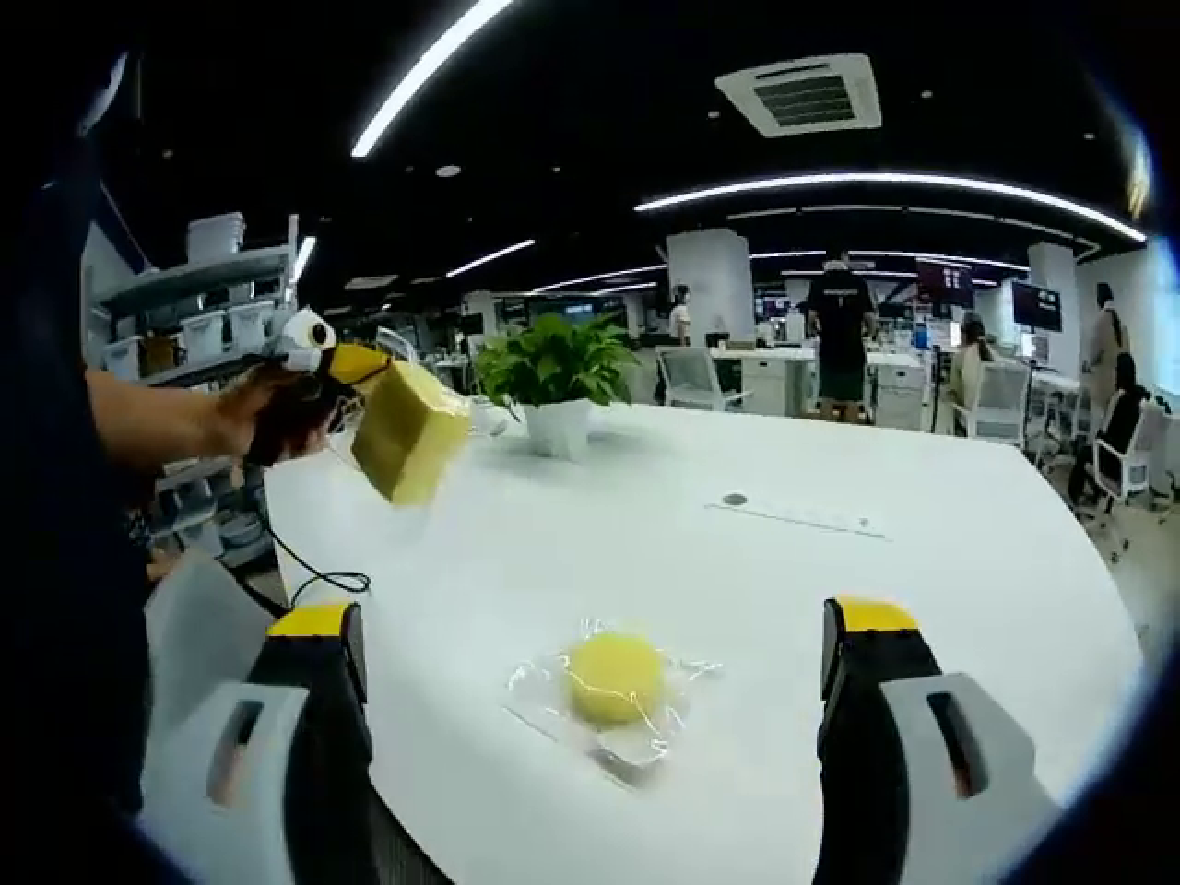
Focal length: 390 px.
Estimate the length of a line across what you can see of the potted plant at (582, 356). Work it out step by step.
Real size ≈ 27.8 cm
Edges: (524, 409), (616, 327)
Size in the image = √((616 - 524)² + (409 - 327)²) = 123 px
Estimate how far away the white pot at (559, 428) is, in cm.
88.3
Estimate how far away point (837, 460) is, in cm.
68.7
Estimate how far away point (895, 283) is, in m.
4.21
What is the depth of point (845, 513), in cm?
48.9
